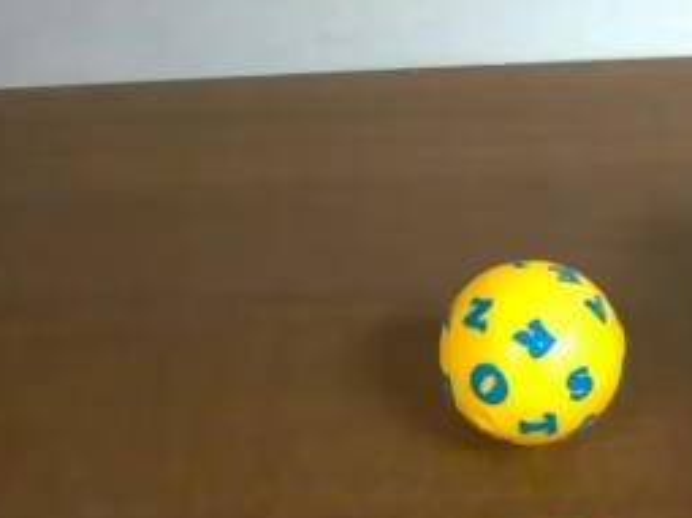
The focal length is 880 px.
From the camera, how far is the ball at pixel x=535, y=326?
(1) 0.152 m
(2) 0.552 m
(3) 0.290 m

(3) 0.290 m

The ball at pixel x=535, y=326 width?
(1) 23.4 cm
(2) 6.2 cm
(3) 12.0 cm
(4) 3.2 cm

(2) 6.2 cm

